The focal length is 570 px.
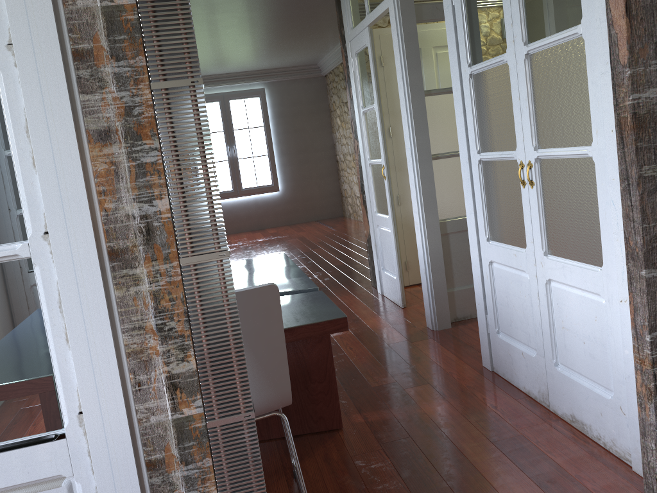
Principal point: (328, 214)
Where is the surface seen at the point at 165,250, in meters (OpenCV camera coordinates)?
(-0.38, 0.08, 1.31)

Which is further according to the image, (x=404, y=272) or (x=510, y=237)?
(x=404, y=272)

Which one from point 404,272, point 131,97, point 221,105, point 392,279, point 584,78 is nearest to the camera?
point 131,97

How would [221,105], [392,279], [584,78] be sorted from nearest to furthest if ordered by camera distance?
[584,78] < [392,279] < [221,105]

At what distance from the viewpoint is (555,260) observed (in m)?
2.36

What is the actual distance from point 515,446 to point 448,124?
2.20 m

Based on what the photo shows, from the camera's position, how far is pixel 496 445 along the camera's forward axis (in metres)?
2.35

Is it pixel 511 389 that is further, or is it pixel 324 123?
pixel 324 123

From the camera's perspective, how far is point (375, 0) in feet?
13.3

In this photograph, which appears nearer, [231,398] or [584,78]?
[231,398]

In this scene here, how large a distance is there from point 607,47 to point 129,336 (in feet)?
5.57

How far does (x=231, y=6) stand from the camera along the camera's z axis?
619 centimetres

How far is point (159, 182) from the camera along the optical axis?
4.26 ft

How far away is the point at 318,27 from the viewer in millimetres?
7807

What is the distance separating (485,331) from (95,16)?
252 centimetres

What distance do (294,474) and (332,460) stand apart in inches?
7.3

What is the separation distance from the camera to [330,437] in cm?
261

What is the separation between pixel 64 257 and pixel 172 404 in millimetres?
426

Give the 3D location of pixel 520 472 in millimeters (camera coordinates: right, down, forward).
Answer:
(725, 976, 2149)

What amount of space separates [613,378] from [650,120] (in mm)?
1095

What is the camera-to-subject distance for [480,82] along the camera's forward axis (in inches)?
109

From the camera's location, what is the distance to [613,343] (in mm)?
2083

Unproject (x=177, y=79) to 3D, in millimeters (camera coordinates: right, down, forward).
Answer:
(-337, -301, 1268)
